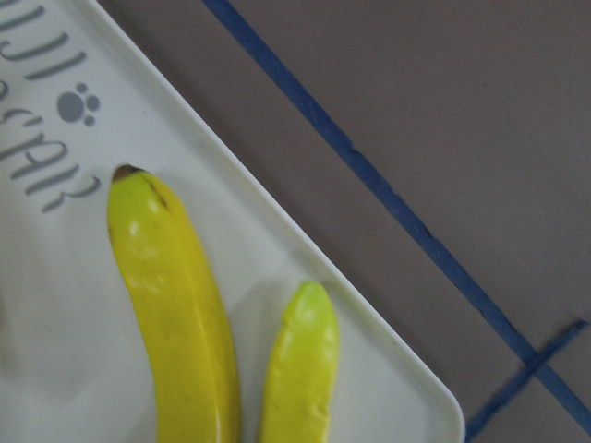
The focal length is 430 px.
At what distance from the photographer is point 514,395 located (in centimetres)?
22.4

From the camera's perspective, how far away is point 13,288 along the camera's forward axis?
19.3 cm

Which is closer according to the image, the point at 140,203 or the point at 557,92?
the point at 140,203

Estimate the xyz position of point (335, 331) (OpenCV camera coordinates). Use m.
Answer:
(0.018, 0.049, 0.194)

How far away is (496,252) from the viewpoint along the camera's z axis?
0.223 meters

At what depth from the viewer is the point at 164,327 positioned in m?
0.171

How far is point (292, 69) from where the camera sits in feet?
0.695

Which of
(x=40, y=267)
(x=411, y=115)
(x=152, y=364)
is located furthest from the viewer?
(x=411, y=115)

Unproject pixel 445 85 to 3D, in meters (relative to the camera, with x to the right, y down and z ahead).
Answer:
(0.077, -0.071, 0.221)

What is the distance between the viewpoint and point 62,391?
0.638ft

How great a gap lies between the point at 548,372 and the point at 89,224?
24.4 centimetres

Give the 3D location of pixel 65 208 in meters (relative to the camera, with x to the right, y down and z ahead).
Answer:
(-0.106, -0.007, 0.196)

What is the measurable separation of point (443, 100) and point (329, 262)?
0.338 feet

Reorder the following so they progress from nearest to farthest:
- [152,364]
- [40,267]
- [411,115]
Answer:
[152,364] < [40,267] < [411,115]

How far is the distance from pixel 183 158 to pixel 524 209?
17.6 centimetres

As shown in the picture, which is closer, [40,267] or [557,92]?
[40,267]

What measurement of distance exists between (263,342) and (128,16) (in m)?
0.168

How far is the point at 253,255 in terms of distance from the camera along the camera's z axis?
0.207 metres

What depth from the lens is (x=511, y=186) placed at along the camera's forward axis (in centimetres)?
22.5

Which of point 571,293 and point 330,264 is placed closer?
point 330,264

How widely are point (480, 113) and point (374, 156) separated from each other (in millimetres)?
62

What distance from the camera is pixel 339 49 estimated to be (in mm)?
215

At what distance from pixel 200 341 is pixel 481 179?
6.29 inches
